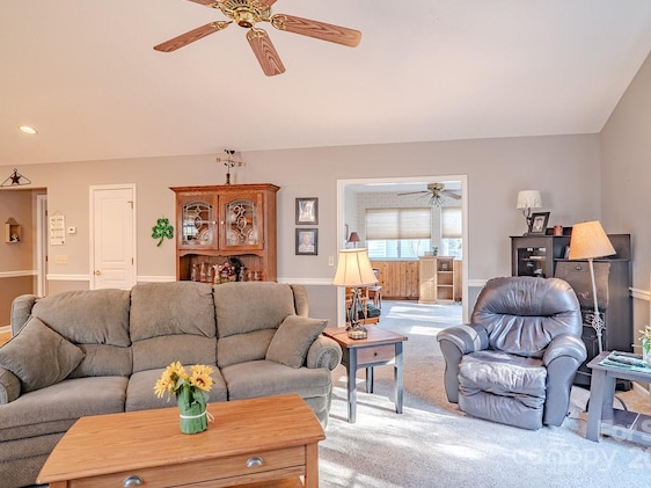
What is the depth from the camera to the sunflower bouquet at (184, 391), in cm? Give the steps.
Edge pixels: (182, 364), (182, 433)
True size parallel to the image plane: about 30.8 cm
Size in the image = 433 - 364 = 69 px
Focal length: about 440 px
Depth = focal length * true size / size in the image = 440 * 30.8 / 69 = 196.4 cm
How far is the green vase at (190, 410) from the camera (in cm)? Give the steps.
Edge pixels: (190, 386), (193, 434)
True size parallel to the image plane: about 21.3 cm
Size in the image = sqrt((193 - 190)^2 + (434 - 386)^2) = 48 px
Depth = focal length * true size / size in the image = 440 * 21.3 / 48 = 195.2 cm
